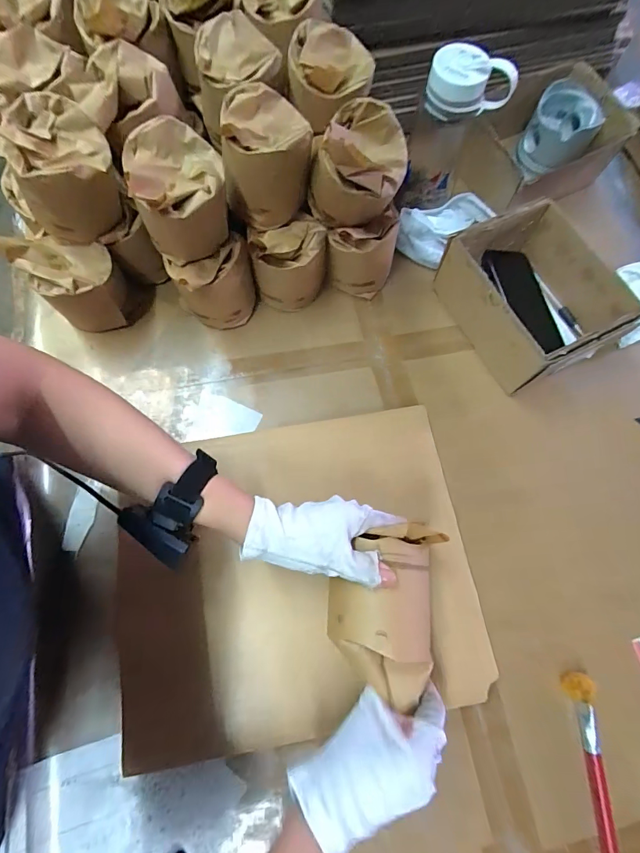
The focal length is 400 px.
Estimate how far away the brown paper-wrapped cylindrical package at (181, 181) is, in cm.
40.0
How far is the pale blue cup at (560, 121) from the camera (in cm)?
57.6
